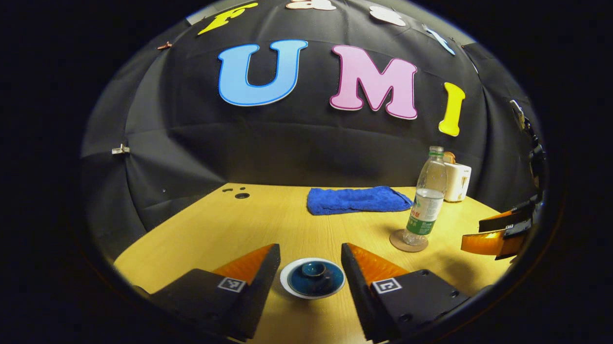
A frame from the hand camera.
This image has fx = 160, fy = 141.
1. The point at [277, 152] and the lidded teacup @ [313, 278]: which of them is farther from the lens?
The point at [277, 152] lies farther out.
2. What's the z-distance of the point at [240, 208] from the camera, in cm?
Approximately 44.1 centimeters.
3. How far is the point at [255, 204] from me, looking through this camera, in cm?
That's 47.1 centimeters.
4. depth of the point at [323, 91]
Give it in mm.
It's about 451 millimeters away.
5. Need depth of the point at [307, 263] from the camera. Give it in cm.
Estimated at 16.4 centimeters.
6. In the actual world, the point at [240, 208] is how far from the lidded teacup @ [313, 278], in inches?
~14.5 inches
